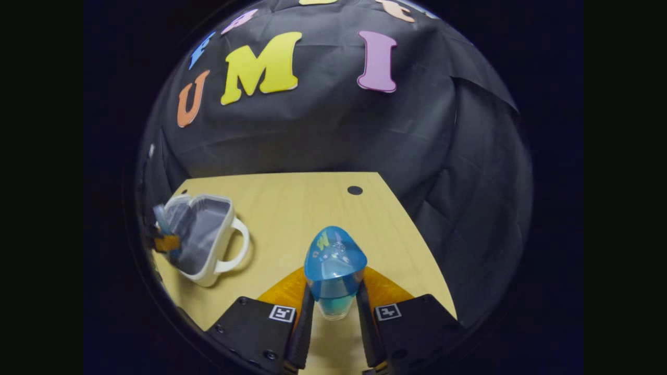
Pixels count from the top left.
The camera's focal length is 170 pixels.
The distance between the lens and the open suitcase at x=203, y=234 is 0.32 m.
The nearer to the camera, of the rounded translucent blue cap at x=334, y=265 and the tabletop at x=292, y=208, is the rounded translucent blue cap.
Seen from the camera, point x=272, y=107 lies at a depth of 0.48 m.
